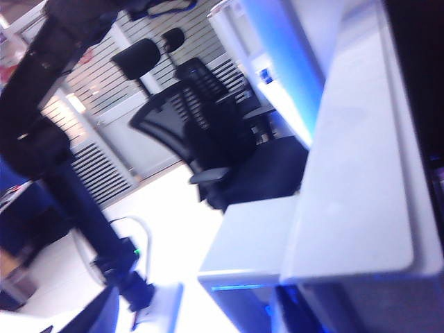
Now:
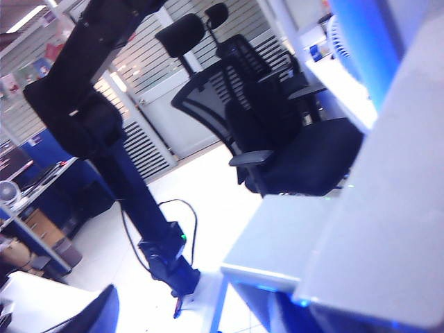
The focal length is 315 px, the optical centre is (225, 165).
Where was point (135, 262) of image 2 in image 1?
[94, 287]
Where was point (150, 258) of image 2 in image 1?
[106, 273]
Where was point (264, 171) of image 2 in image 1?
[222, 188]
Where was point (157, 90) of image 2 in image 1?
[116, 111]
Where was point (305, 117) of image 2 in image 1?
[262, 136]
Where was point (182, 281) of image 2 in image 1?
[136, 296]
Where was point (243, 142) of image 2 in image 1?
[202, 160]
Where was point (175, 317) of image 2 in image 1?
[132, 330]
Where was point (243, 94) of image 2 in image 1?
[201, 115]
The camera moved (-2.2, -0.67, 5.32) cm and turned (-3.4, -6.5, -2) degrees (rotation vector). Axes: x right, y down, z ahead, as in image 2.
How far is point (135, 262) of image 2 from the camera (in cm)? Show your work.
Same point in image 1: (94, 287)
Lens distortion: small
Without the rotation = (94, 287) rotated by (3.4, 6.5, 2) degrees = (133, 258)
Parallax in y = 258 - 262 = -4 px, too small to triangulate
Estimated depth ≈ 254.9 cm
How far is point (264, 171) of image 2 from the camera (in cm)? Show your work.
Same point in image 1: (222, 188)
Lens distortion: small
Without the rotation = (222, 188) rotated by (3.4, 6.5, 2) degrees = (257, 170)
Parallax in x = 257 - 264 = -7 px, too small to triangulate
Estimated depth ≈ 157.9 cm
